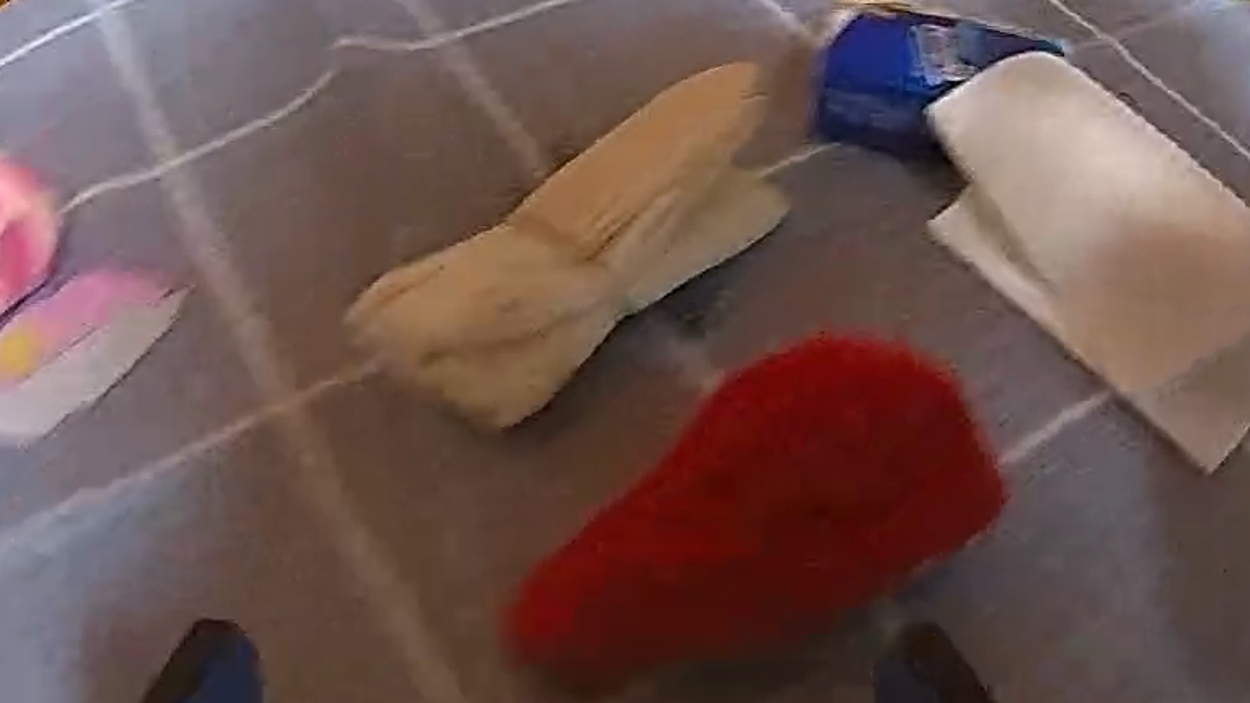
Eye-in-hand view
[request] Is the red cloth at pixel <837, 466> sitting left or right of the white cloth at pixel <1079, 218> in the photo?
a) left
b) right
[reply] a) left
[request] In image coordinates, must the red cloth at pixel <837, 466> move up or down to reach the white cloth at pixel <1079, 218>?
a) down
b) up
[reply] b) up
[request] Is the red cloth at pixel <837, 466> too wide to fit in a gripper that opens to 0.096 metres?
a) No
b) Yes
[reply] a) No
